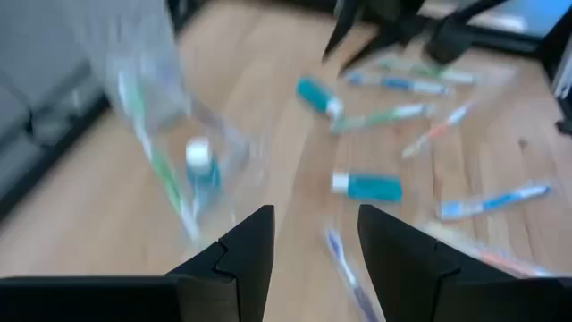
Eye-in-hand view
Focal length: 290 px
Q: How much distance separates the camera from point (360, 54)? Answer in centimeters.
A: Its depth is about 30.2 centimeters.
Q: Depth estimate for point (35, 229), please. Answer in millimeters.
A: I'd say 324 millimeters.
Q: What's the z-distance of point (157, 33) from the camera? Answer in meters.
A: 0.332 meters from the camera.
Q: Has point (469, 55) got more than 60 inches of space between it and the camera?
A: no
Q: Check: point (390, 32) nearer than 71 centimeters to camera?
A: yes
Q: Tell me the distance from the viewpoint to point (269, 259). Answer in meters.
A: Around 0.091 meters.
